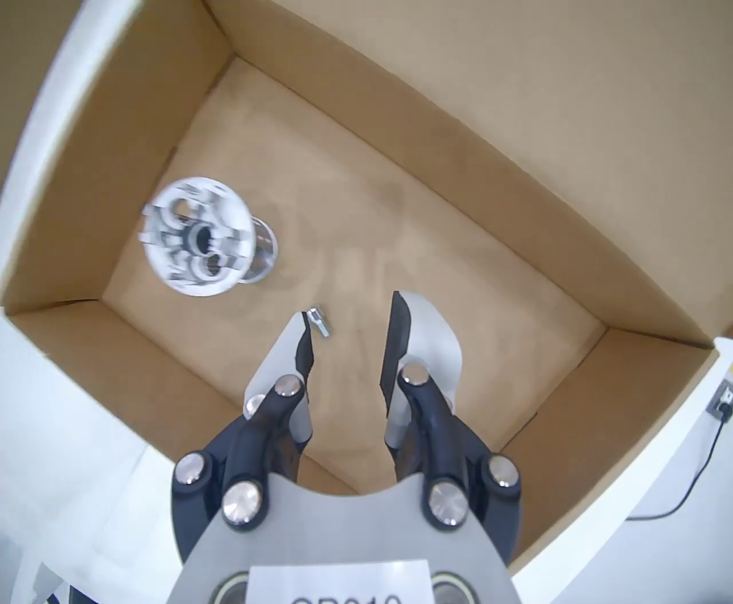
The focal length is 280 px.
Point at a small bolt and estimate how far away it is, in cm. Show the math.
Position in the image: (318, 324)
Opposite edges: (313, 308), (323, 337)
Size in the image = √((323 − 313)² + (337 − 308)²) = 31 px
True size ≈ 2.1 cm
Distance = focal length × true size ÷ size in the image = 280 × 2.1 ÷ 31 = 19.0 cm
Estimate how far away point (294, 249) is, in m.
0.189
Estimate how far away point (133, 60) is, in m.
0.126
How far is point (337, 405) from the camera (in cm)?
19.9
